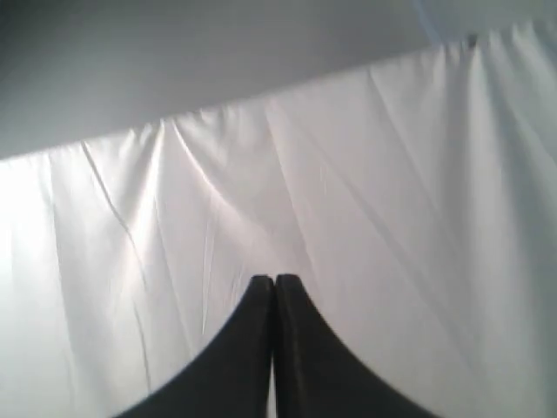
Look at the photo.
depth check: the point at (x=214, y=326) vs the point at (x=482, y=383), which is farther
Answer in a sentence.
Comparing the point at (x=482, y=383) and the point at (x=214, y=326), the more distant object is the point at (x=214, y=326).

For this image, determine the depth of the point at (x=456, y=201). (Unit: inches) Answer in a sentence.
Relative to the camera, the point at (x=456, y=201) sits at a depth of 34 inches.

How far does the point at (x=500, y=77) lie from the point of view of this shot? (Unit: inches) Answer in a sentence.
By my estimate, the point at (x=500, y=77) is 36 inches from the camera.

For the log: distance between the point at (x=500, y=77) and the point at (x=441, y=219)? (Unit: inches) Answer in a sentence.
As the crow flies, the point at (x=500, y=77) to the point at (x=441, y=219) is 13 inches.

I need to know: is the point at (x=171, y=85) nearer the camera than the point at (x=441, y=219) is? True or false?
false

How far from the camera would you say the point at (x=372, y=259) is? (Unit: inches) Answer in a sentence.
From the lens, the point at (x=372, y=259) is about 34 inches away.

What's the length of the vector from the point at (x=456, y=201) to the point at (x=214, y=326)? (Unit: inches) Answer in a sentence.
The real-world distance between the point at (x=456, y=201) and the point at (x=214, y=326) is approximately 22 inches.

